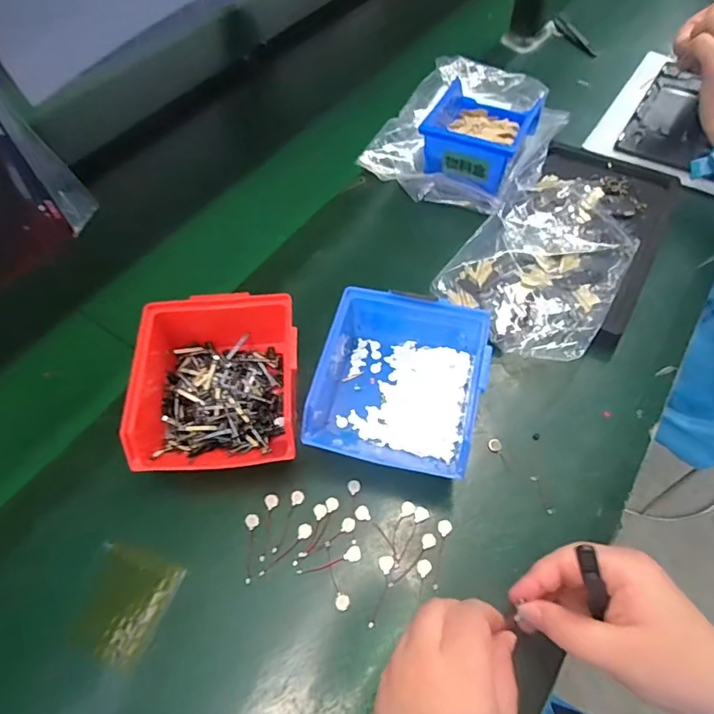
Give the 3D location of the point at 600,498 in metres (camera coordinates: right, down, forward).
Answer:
(0.186, 0.108, 0.360)

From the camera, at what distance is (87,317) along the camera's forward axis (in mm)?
485

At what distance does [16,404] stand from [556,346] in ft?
1.608

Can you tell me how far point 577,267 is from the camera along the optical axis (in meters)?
0.465

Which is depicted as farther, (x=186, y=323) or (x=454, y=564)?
(x=186, y=323)

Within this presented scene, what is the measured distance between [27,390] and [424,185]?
45.5 centimetres

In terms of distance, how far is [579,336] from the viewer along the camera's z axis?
414 millimetres

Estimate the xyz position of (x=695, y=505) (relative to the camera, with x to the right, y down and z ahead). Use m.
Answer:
(0.754, 0.331, 1.047)

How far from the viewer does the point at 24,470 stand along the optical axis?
1.424 ft

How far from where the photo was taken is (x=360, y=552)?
0.339m

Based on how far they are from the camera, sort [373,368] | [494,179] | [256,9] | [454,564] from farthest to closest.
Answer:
[256,9] → [494,179] → [373,368] → [454,564]

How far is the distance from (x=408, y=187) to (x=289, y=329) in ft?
0.879

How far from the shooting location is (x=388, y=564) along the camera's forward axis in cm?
33.4

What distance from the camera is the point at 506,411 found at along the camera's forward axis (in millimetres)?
396

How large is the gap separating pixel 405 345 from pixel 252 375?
14.0 cm

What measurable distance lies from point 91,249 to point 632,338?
2.744ft

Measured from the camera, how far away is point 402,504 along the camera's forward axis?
35.7 cm

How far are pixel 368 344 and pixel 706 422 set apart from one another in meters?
0.620

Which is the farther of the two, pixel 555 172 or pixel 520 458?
pixel 555 172

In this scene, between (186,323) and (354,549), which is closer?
(354,549)

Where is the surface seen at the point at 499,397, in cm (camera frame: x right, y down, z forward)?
(12.1, 3.5, 40.0)

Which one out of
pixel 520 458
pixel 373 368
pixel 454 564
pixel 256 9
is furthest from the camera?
pixel 256 9

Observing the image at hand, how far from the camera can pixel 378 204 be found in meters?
0.529
